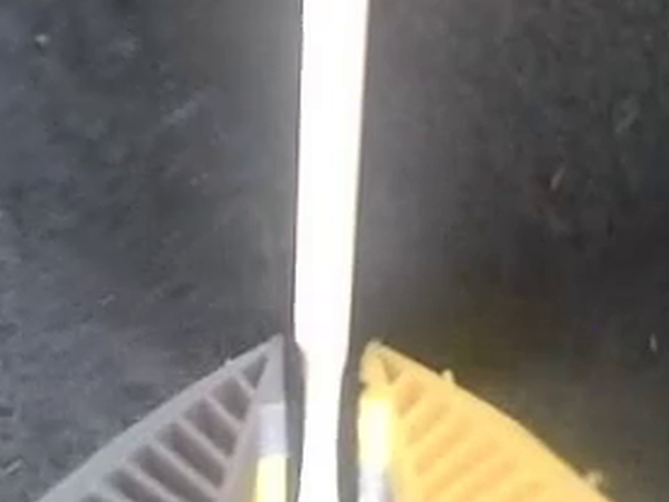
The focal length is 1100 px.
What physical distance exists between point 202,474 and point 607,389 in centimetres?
4.9

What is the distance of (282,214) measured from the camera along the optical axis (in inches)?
4.78

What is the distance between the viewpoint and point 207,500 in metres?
0.099

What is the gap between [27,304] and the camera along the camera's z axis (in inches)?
5.07

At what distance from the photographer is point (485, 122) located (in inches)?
4.52

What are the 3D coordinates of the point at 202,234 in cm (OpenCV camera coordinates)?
(-1.4, -0.2, 12.2)

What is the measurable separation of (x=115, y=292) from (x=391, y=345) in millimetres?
32

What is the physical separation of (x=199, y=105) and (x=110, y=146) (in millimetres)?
11

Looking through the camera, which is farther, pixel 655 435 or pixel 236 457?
pixel 655 435

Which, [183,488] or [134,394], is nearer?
[183,488]

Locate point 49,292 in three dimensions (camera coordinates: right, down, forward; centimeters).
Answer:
(-3.2, 0.5, 12.8)

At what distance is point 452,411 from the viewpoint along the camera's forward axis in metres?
0.114

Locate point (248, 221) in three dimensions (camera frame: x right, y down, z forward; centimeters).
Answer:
(-0.9, -0.3, 12.2)

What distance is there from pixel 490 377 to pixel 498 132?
1.16 inches

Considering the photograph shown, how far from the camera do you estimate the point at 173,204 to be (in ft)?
0.399

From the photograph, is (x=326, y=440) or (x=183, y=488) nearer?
(x=183, y=488)

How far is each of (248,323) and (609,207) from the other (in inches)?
1.68

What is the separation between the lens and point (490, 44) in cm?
11.2

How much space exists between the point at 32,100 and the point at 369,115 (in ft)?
0.116

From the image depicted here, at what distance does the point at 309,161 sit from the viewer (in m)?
0.119

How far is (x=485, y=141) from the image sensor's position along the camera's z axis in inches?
4.56
